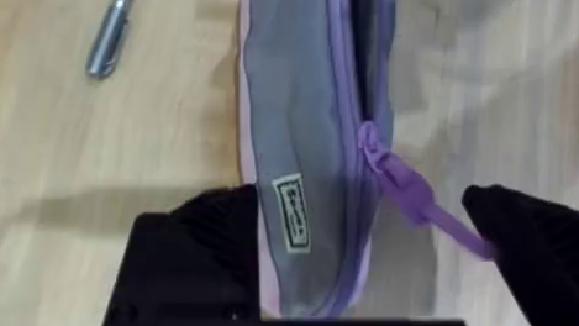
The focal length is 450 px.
- farthest of the point at (354,206) and the point at (77,310): point at (77,310)
- the point at (77,310) / the point at (121,213) distance (cm): 6.0
- depth reading for the point at (373,310) (cm): 28.5
- nearer of the point at (337,224) and the point at (36,45): point at (337,224)
- the point at (32,27) depth (cm): 26.6
